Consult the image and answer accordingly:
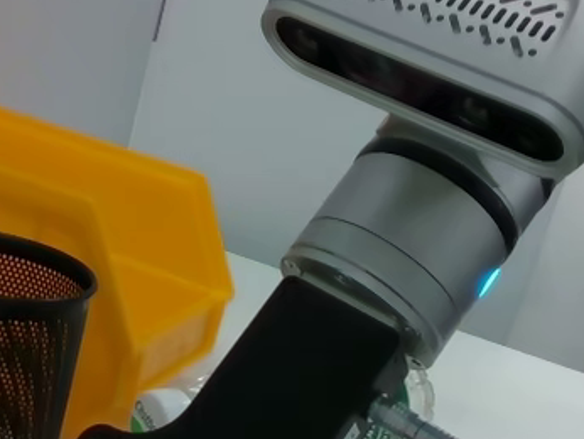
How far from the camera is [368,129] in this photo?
943mm

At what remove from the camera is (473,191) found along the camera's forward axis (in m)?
0.258

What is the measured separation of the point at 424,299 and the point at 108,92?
693 millimetres

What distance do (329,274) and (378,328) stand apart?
0.018 meters

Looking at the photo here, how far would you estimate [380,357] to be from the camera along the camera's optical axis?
0.812 ft

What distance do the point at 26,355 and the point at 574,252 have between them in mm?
2387

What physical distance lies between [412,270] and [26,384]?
6.87 inches

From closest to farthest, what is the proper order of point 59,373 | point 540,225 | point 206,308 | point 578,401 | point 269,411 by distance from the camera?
1. point 269,411
2. point 59,373
3. point 206,308
4. point 578,401
5. point 540,225

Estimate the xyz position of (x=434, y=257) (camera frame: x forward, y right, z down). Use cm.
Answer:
(25.4, 3.5, 0.9)

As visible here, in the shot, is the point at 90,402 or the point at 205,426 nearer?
the point at 205,426

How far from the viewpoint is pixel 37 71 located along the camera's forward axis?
771mm

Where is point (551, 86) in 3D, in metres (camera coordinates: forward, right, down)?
(0.211, 0.051, -0.026)

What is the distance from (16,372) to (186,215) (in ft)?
0.739

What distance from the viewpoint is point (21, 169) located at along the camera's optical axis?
59.8 cm

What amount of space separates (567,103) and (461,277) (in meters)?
0.061

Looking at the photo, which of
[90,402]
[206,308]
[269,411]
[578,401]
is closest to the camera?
[269,411]

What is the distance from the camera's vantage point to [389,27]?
0.739 ft

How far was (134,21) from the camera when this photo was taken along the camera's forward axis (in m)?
0.906

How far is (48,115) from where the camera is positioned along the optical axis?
0.808 m

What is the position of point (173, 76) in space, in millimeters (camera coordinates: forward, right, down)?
(962, -111, -133)

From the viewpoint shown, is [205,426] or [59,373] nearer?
[205,426]

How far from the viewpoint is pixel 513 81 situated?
21.4cm

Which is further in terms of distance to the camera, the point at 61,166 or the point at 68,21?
the point at 68,21
